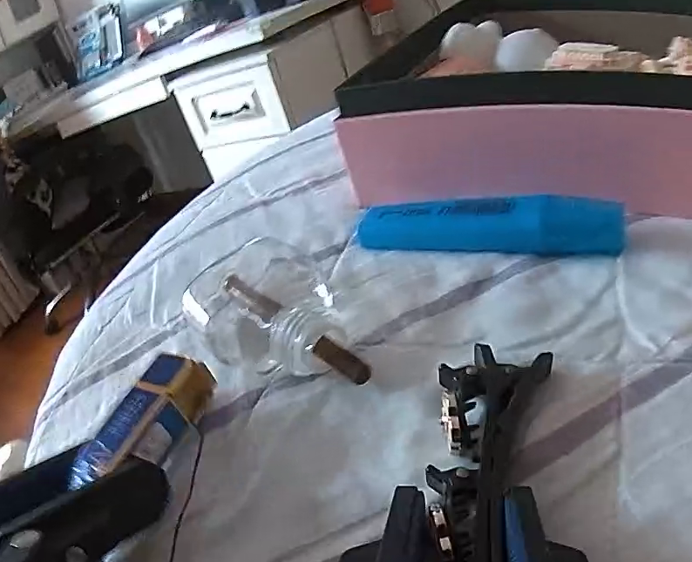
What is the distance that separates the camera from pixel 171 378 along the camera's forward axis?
0.152m

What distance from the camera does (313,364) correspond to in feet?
0.533

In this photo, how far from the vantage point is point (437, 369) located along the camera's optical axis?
0.140 m

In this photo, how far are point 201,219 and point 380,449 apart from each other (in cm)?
19.3

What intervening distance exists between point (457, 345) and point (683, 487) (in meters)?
0.078

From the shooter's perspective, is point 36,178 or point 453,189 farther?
point 36,178

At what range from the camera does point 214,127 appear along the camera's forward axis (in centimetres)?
120.2

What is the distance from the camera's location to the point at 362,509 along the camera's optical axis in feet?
0.404

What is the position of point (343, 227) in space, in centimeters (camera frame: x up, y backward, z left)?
(2.3, -23.5, 0.1)

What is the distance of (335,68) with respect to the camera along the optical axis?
3.990 ft

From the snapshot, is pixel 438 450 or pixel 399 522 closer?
pixel 399 522

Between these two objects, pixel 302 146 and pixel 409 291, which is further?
pixel 302 146

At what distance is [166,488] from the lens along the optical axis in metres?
0.134

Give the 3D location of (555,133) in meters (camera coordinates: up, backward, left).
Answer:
(0.058, -0.187, -0.076)

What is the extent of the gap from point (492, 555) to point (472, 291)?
3.86 inches

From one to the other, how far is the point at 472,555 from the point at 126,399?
108 mm

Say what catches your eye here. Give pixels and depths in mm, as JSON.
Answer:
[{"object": "black hair clip", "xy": [491, 420], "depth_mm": 123}]

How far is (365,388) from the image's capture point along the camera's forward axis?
15.5cm
